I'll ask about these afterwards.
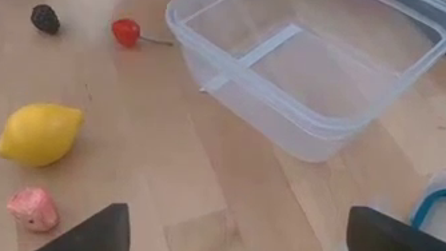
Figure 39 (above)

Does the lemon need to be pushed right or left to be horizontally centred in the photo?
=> right
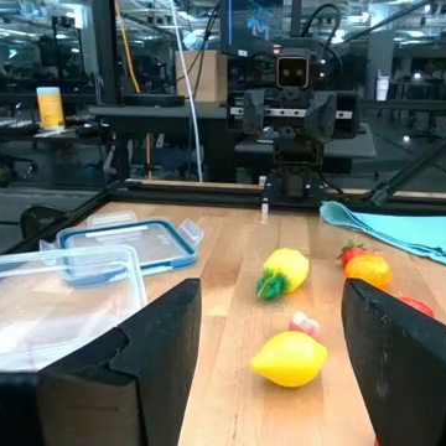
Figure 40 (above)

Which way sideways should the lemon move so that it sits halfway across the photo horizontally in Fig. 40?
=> left
